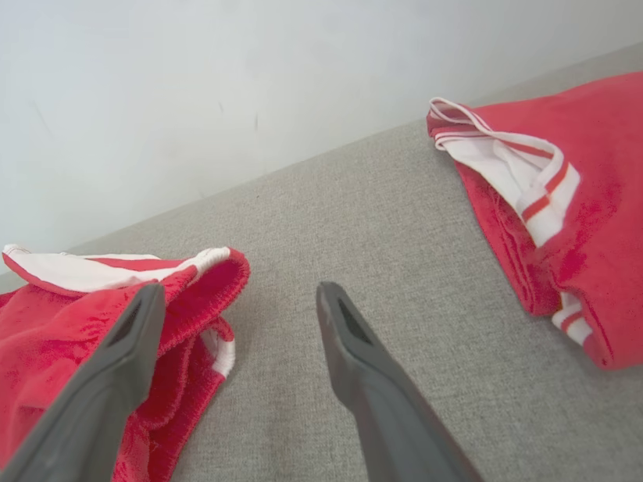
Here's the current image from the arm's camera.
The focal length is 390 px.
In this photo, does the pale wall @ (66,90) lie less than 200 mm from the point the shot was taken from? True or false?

False.

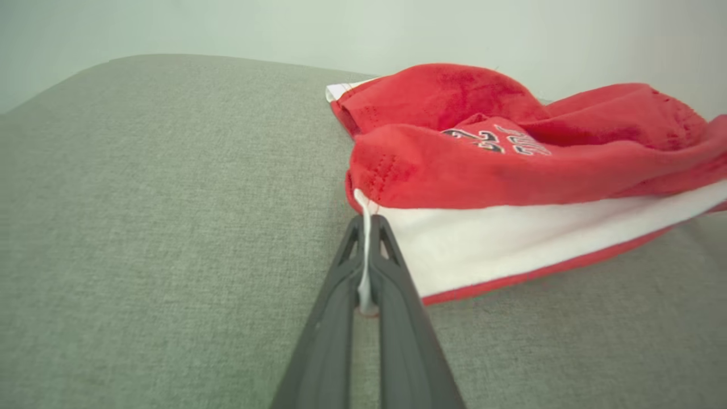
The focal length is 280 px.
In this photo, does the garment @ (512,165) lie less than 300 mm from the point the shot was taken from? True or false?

True.

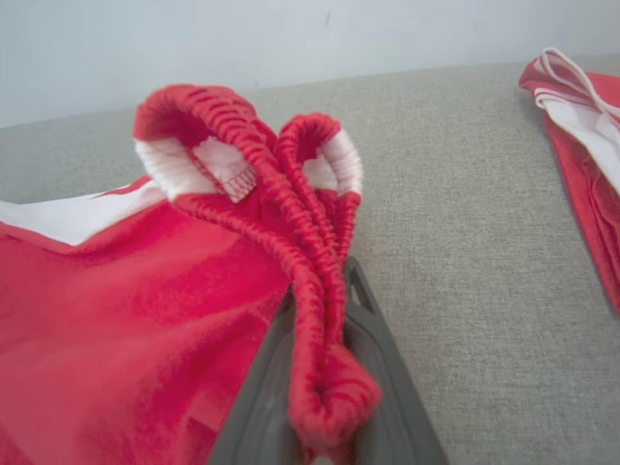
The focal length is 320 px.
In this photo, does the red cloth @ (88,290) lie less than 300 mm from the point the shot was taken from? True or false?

True.

